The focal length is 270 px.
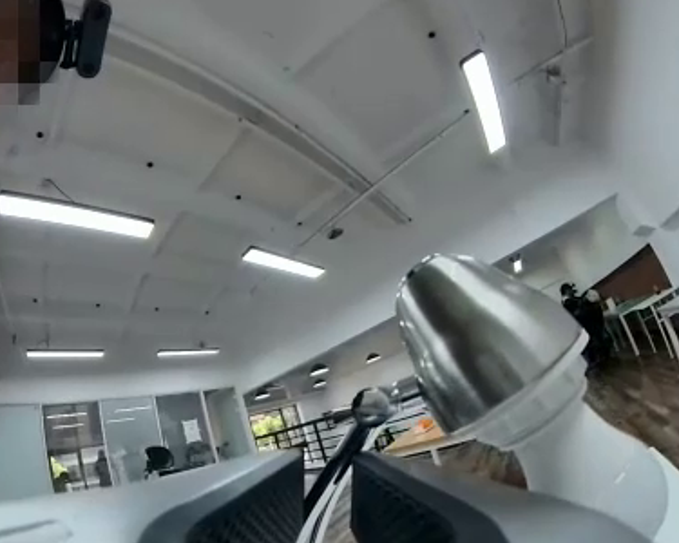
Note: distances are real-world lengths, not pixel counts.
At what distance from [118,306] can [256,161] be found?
3630 mm

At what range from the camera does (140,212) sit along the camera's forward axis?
105.98 inches

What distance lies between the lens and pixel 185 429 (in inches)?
179.26

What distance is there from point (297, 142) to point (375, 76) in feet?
3.021

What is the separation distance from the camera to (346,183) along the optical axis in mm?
3256

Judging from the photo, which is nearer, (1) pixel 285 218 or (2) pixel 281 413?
(1) pixel 285 218

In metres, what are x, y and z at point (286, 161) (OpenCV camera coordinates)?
(-0.561, -1.209, 2.919)

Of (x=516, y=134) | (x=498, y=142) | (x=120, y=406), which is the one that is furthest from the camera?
(x=120, y=406)

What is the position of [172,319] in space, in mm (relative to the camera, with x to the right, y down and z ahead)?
(-3444, 896, 4994)

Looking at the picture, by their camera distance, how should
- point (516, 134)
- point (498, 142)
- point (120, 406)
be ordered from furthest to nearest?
point (120, 406)
point (516, 134)
point (498, 142)

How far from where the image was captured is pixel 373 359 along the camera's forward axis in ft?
15.304

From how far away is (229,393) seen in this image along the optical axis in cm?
516.1

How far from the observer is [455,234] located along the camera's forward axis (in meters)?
3.827

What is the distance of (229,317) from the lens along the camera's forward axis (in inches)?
227.77

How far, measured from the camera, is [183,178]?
2598mm

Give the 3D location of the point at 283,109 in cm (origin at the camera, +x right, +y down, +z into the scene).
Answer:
(-46.5, -140.8, 221.2)

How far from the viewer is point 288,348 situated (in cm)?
524.7

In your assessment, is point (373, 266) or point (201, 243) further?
point (373, 266)

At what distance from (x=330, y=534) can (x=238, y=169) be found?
3714 millimetres

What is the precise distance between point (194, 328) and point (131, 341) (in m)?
1.440

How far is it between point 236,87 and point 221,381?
5.675 m

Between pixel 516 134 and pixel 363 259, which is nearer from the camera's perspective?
pixel 516 134

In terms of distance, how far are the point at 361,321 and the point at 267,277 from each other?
187.9cm
